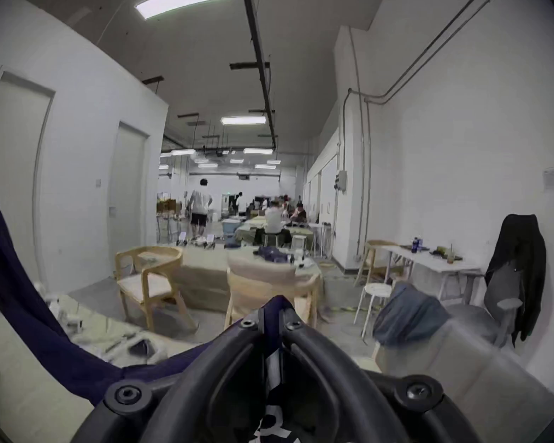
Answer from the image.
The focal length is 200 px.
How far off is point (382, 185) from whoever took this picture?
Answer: 313 centimeters
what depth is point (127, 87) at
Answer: 200 centimeters
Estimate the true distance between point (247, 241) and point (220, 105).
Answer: 593 centimeters
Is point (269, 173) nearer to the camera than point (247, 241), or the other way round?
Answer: point (247, 241)
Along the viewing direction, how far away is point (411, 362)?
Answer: 44 centimeters
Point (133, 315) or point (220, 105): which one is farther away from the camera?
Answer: point (220, 105)
